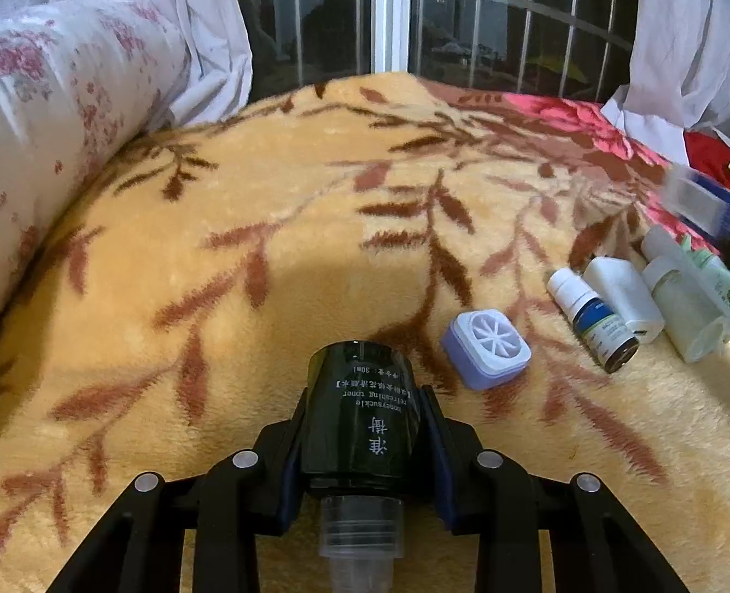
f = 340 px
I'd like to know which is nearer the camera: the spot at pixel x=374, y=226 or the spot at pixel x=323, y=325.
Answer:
the spot at pixel x=323, y=325
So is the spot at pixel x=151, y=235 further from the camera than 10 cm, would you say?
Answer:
yes
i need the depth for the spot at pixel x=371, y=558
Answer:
6.4 cm
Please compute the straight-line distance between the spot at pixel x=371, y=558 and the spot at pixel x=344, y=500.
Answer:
1.7 cm
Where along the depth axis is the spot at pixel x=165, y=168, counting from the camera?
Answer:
27.0 cm
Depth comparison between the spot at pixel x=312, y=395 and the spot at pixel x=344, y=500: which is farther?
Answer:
the spot at pixel x=312, y=395
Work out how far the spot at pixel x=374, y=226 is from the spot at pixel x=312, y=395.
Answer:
12.4 cm
